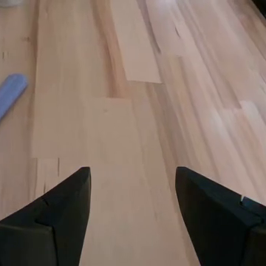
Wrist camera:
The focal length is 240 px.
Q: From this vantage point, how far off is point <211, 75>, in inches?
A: Close to 12.0 in.
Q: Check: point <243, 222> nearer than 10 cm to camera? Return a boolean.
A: true
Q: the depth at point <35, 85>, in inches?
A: I'd say 8.5 in.
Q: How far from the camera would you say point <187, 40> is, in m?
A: Approximately 0.332 m.
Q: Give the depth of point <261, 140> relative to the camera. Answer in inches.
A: Around 10.6 in.
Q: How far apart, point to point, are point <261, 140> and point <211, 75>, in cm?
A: Approximately 9.6 cm.
